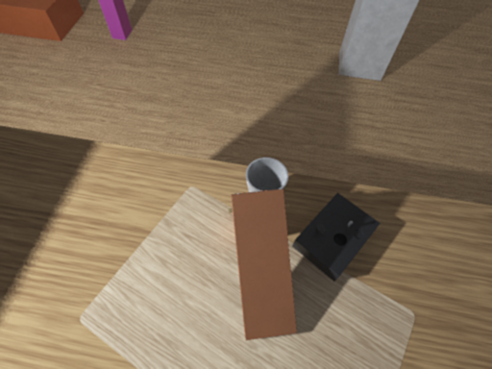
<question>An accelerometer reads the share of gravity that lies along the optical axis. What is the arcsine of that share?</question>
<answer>58 degrees.</answer>
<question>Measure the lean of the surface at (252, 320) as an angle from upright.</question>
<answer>56 degrees.</answer>
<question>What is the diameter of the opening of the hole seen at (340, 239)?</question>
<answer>2.6 centimeters.</answer>
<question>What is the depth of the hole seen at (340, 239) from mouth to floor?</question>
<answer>2.3 centimeters.</answer>
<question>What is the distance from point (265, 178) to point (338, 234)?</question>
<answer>18.9 centimeters.</answer>
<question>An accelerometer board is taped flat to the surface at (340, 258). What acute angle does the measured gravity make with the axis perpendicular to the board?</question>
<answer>0 degrees.</answer>
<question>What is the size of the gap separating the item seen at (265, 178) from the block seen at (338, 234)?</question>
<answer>8.1 centimeters.</answer>
